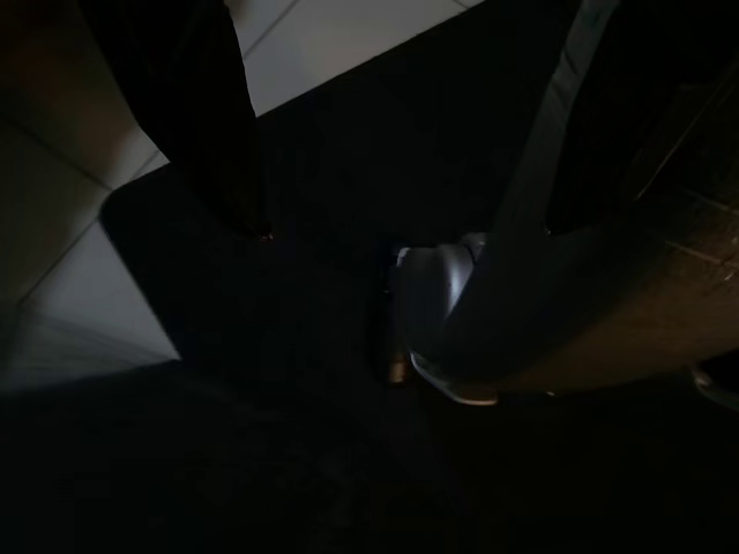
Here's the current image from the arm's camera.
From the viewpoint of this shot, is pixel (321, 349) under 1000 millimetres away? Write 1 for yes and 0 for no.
1
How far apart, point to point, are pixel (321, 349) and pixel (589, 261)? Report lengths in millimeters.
Approximately 502 millimetres
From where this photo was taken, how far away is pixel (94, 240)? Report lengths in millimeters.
Approximately 621 millimetres
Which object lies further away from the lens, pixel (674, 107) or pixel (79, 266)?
Pixel (79, 266)
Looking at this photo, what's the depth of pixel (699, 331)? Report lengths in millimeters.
Approximately 142 millimetres
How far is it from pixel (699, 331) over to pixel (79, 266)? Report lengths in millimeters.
Approximately 676 millimetres
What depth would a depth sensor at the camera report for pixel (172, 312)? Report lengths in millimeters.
Approximately 616 millimetres
